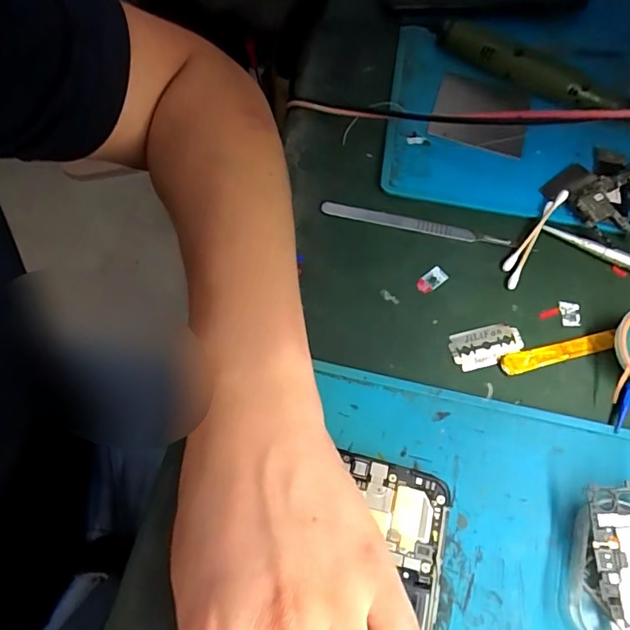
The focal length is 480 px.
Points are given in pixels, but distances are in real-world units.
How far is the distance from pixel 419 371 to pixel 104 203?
1092 mm

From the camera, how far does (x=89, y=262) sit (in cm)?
113.5

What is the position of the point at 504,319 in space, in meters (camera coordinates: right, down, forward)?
(0.110, 0.003, 0.281)

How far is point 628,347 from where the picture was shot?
0.261 meters

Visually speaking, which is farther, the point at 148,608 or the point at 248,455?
the point at 148,608

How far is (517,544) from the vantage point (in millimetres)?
229

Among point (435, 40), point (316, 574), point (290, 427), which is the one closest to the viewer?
point (316, 574)

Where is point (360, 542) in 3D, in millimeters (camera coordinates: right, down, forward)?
(17, 85, 180)

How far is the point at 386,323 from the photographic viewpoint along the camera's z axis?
0.917 ft

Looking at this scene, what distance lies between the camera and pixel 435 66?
36.3 centimetres

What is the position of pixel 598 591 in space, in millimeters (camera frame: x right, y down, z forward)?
(128, 125, 218)

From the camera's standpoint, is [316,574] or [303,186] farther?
[303,186]

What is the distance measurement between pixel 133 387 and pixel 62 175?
0.980 m

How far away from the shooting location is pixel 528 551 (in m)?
0.228

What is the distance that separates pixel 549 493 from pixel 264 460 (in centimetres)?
15.2

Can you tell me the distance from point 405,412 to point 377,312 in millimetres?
61

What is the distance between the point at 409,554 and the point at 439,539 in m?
0.016

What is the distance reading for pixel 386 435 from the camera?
248mm

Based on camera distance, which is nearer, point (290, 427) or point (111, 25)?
point (290, 427)

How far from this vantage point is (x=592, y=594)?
0.219 metres

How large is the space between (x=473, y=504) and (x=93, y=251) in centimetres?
111.4

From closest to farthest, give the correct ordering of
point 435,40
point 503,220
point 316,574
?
1. point 316,574
2. point 503,220
3. point 435,40

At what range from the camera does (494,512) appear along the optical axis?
23.5 cm
